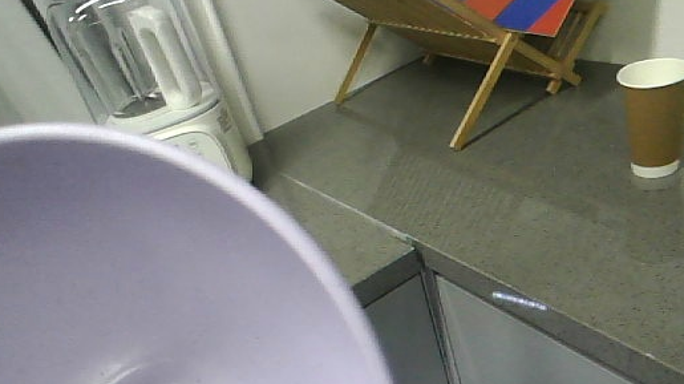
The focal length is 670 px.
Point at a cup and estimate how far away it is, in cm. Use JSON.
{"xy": [656, 83], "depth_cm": 84.4}
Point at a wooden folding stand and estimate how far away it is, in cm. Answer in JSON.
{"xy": [438, 23], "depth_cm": 109.9}
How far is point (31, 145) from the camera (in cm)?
11.8
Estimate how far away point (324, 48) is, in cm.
139.4
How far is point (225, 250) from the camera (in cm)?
14.0
